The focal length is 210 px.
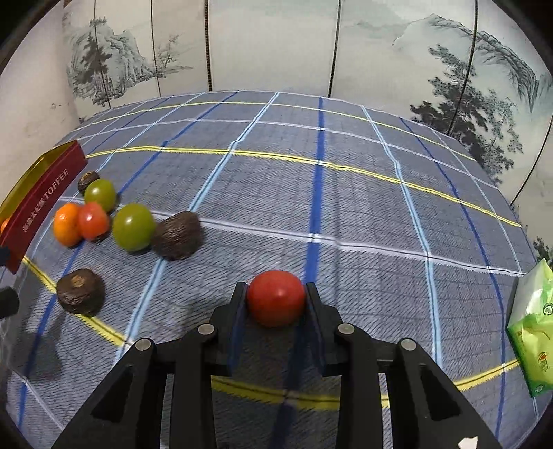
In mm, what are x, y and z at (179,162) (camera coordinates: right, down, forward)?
(-112, -85, 224)

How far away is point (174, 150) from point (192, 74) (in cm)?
82.6

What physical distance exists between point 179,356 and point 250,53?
3.011ft

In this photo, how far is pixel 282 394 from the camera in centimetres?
9.0

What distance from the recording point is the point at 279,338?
0.365 ft

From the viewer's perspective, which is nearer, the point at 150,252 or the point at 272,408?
the point at 272,408

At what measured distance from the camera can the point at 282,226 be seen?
0.542ft

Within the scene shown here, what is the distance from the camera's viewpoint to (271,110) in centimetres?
34.2

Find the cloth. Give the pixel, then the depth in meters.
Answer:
(345, 207), 0.183 meters

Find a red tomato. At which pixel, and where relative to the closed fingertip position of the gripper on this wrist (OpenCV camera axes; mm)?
[276, 297], offset (0, -5, -28)

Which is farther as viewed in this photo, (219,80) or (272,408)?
(219,80)

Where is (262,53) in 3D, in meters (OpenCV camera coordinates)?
(-0.045, -0.691, 0.593)

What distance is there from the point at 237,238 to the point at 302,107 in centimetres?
34.0

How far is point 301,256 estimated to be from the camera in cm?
14.8

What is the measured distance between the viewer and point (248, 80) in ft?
2.27

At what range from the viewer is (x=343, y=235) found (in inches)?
6.34

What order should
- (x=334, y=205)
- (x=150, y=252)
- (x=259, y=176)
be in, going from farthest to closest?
(x=259, y=176)
(x=334, y=205)
(x=150, y=252)

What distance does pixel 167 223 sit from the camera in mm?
128

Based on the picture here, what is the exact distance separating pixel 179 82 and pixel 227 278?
3.674 ft
